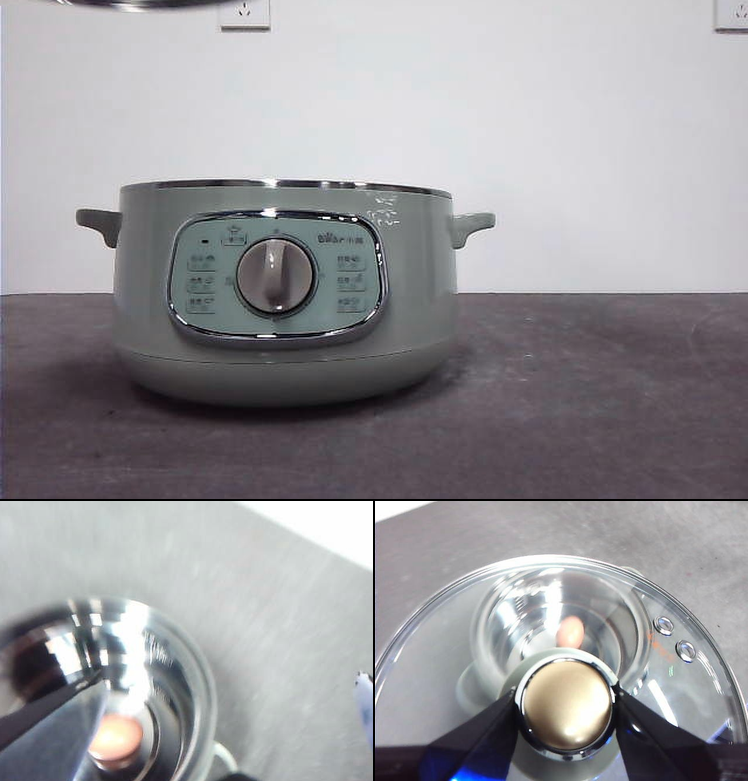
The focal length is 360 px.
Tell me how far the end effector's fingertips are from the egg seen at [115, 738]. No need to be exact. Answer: about 318 mm
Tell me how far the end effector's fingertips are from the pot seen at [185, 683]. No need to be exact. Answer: about 249 mm
